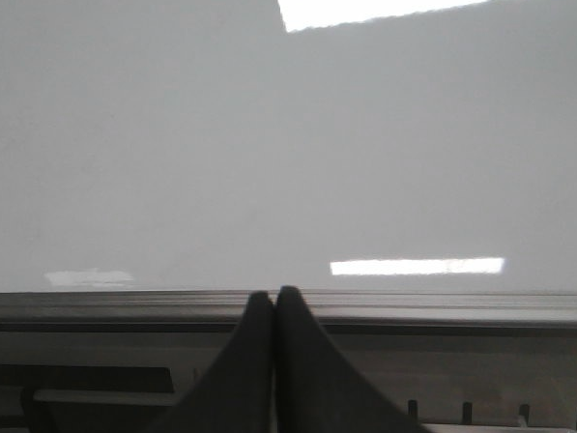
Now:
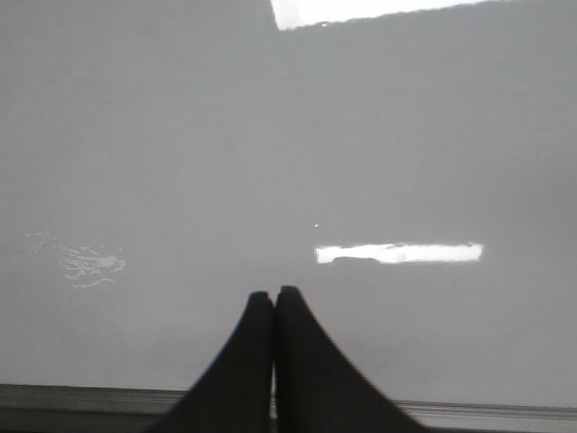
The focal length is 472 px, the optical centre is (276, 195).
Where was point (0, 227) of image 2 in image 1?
out of view
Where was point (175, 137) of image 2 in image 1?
[158, 15]
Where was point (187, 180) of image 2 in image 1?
[170, 60]
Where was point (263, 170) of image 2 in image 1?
[256, 44]
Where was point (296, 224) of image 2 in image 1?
[293, 100]
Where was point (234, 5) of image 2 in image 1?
out of view
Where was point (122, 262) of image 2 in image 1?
[96, 152]
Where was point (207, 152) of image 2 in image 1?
[193, 28]
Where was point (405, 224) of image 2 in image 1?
[420, 91]
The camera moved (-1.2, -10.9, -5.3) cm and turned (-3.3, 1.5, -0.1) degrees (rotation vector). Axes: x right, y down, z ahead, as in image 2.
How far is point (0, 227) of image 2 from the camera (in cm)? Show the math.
In image 1: out of view, so can't triangulate
Depth ≈ 42.8 cm
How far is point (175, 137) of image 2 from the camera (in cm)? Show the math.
In image 1: (158, 15)
Lens distortion: small
Corrected for the turn = (158, 15) rotated by (3.3, -1.5, 0.1) degrees = (142, -19)
Parallax in y = -19 − 137 = -156 px
Pixels from centre = -19 − 195 = -214 px
Depth = (focal length × move down − pixels from centre × move ahead) ÷ parallax = (472 × (-10.9) − (-214) × (-5.3)) ÷ (-156) = (-5144.8 − 1134.2) ÷ (-156) = -6279 ÷ (-156) = 40.2 cm
